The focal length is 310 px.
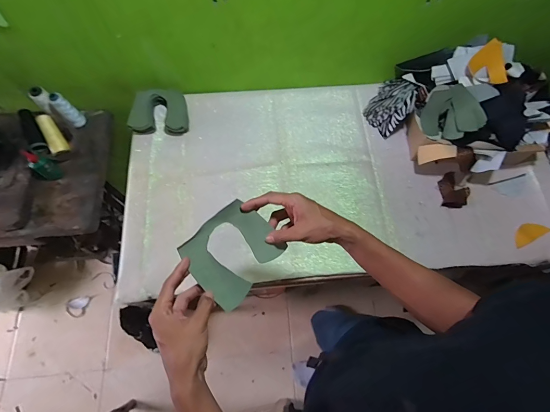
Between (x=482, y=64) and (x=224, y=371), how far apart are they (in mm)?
1457

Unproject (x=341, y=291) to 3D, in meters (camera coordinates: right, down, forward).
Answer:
(0.314, 0.399, 1.454)

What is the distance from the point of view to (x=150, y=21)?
782mm

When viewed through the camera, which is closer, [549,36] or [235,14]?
[235,14]

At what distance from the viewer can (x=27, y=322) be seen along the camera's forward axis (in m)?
1.500

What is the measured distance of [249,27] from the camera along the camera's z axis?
0.792 m

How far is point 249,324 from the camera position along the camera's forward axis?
1420mm

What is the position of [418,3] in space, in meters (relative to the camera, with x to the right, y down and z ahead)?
(0.358, -0.503, 0.760)

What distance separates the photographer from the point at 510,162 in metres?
0.833

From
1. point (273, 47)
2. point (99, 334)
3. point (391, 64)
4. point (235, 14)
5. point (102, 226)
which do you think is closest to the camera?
point (235, 14)

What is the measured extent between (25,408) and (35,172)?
44.33 inches

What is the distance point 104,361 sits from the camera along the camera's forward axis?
1.421m

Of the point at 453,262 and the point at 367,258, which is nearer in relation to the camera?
the point at 367,258

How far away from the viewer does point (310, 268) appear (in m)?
0.797

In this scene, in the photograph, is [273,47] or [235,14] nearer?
[235,14]

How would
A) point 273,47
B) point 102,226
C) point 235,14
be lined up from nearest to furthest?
point 235,14, point 273,47, point 102,226

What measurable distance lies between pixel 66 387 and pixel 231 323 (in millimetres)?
726

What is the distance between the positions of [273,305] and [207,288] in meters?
1.063

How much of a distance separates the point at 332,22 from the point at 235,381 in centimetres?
139.4

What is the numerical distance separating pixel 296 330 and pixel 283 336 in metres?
0.064

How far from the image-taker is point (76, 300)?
152.2 centimetres

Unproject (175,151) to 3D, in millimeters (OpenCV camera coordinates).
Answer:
(-282, -158, 927)

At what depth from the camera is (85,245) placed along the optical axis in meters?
1.219
